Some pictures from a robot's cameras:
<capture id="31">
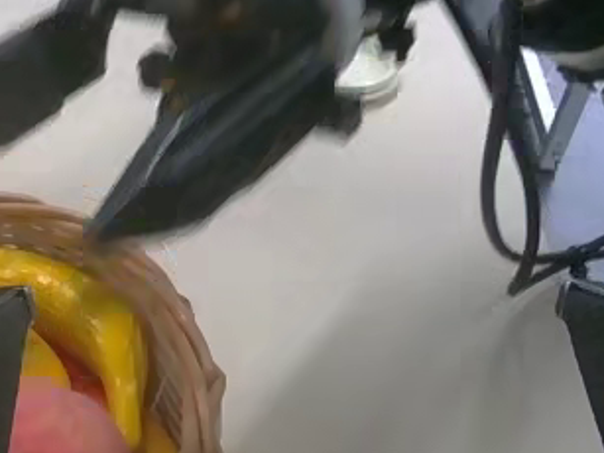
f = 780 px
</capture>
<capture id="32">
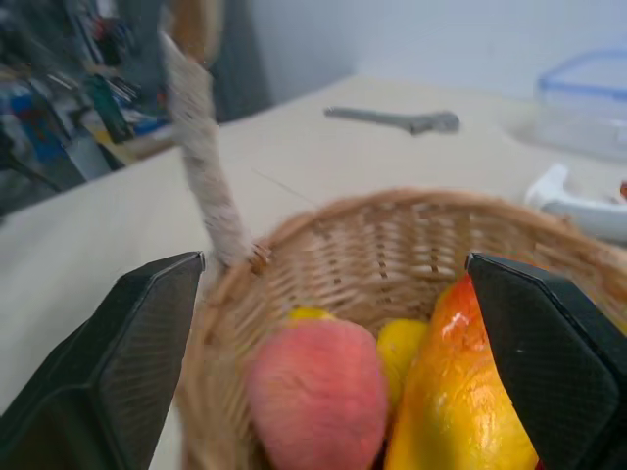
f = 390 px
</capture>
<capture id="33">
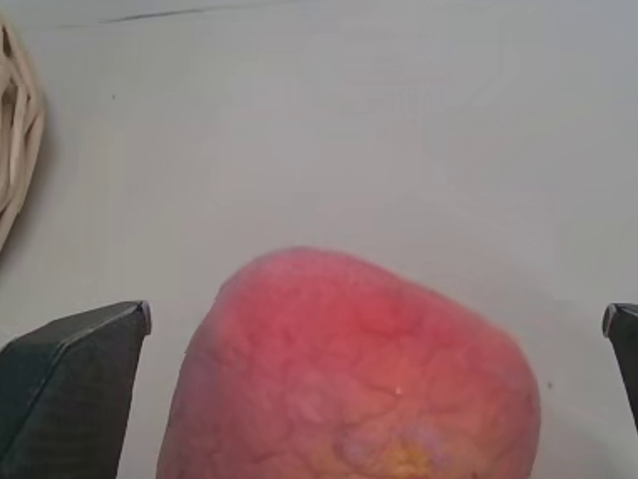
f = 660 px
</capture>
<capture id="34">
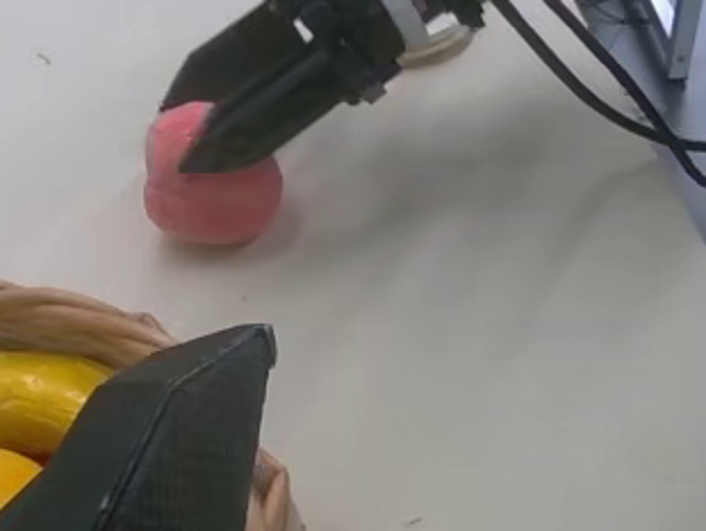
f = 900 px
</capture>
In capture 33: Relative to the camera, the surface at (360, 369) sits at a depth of 3.4 inches.
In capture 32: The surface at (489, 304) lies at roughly 3.6 inches from the camera.
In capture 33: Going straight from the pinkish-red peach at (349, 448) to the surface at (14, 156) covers 6.2 inches.
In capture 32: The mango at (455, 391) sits 6.0 inches from the camera.
